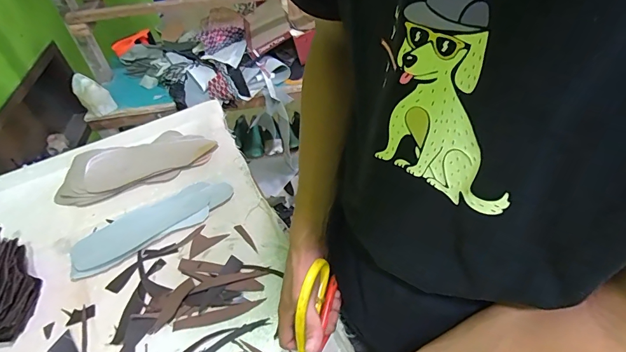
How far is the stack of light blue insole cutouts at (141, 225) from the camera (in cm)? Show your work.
Edge pixels: (71, 264), (229, 184)
Physical span ≈ 33.6 cm
Span in pixels = √((229 − 71)² + (264 − 184)²) = 177 px
Focal length ≈ 380 px
Depth = focal length × physical span ÷ span in pixels = 380 × 33.6 ÷ 177 = 72.1 cm
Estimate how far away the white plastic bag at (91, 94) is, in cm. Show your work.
Edge pixels: (74, 73), (109, 113)
Physical span ≈ 16.2 cm
Span in pixels = √((109 − 74)² + (113 − 73)²) = 53 px
Depth = focal length × physical span ÷ span in pixels = 380 × 16.2 ÷ 53 = 116.2 cm
